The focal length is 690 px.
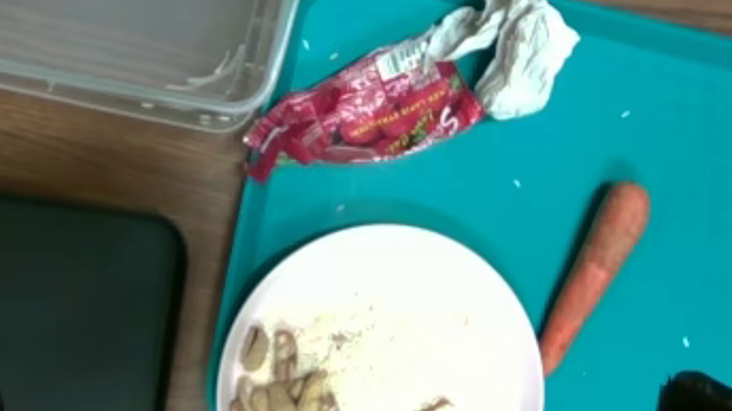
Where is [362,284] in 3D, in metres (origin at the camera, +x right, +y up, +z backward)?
(-0.002, -0.045, -0.407)

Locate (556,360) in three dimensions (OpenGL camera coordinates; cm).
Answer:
(11.4, -9.2, -42.9)

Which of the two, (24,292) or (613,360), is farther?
(613,360)

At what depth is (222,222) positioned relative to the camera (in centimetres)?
40.3

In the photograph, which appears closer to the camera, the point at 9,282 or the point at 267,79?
the point at 267,79

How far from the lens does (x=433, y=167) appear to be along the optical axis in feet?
1.373

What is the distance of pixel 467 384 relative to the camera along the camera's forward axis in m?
0.421

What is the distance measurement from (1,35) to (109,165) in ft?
0.314

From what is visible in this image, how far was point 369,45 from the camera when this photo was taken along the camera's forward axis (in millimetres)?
407

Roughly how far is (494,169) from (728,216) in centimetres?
15.9

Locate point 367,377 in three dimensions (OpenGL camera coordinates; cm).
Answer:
(0.0, -9.7, -40.2)

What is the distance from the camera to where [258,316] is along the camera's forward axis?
1.309 ft

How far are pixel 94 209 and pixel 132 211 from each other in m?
0.022

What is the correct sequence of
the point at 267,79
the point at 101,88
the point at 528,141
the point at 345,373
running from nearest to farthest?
the point at 267,79 → the point at 101,88 → the point at 345,373 → the point at 528,141

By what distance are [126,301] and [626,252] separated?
11.54 inches

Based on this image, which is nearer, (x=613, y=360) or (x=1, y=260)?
(x=1, y=260)

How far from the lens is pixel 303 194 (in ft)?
1.334

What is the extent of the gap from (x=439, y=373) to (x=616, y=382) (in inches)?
4.62

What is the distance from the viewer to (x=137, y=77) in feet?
1.275

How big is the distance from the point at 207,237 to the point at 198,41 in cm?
11.4

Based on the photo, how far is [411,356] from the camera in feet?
1.348

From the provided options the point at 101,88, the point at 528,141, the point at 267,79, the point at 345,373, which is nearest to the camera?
the point at 267,79

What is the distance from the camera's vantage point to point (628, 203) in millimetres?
414
